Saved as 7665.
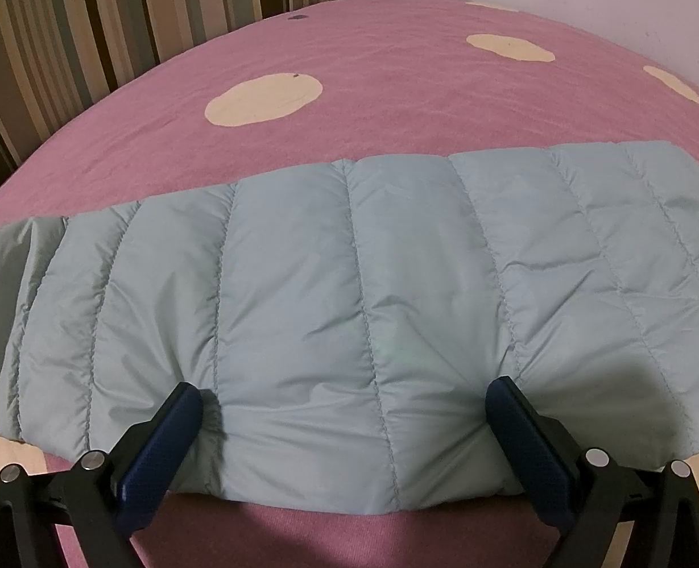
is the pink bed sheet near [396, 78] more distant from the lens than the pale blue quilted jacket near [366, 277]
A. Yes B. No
A

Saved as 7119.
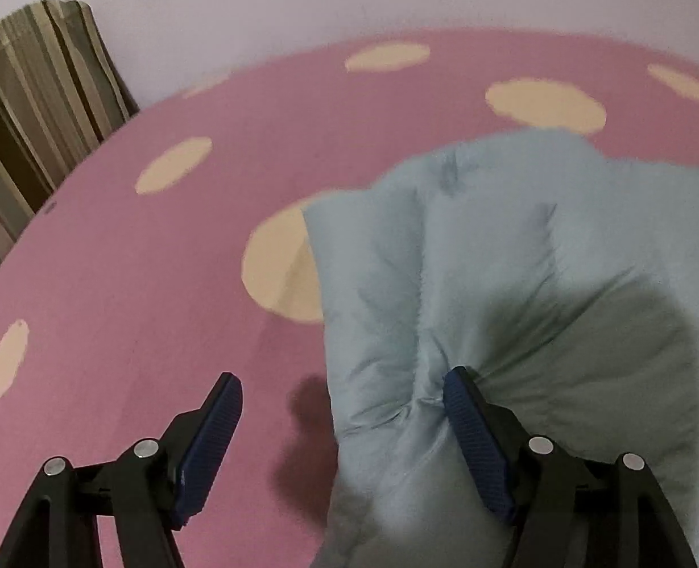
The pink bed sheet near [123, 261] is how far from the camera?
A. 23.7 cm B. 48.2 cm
A

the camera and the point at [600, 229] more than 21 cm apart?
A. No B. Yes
A

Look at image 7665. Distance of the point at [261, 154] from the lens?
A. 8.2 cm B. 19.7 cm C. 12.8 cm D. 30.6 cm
B

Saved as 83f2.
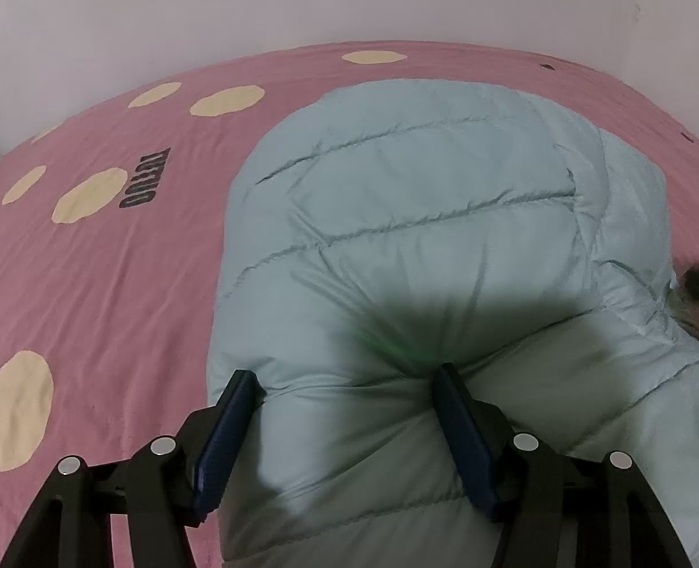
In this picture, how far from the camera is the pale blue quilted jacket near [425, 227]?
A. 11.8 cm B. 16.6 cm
A

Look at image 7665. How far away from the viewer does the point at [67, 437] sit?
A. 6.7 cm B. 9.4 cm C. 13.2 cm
B

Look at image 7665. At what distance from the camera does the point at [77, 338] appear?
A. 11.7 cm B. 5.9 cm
A

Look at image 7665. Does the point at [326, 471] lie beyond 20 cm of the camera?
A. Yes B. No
B

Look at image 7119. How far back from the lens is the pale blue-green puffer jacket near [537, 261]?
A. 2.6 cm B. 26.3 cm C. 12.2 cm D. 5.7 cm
C

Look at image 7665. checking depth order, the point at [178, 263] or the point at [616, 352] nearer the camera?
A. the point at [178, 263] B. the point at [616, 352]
B

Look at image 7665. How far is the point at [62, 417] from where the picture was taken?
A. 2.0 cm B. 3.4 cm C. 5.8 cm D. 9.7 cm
D

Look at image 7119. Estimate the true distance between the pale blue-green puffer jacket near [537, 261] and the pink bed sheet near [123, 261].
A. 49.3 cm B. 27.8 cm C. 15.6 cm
B

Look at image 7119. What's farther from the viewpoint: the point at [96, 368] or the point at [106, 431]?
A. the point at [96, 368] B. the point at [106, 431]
A

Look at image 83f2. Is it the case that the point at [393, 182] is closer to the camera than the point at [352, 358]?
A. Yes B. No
B

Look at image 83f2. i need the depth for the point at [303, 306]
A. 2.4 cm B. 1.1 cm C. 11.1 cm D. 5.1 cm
C

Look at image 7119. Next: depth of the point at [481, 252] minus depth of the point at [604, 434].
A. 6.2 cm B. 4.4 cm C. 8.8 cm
B

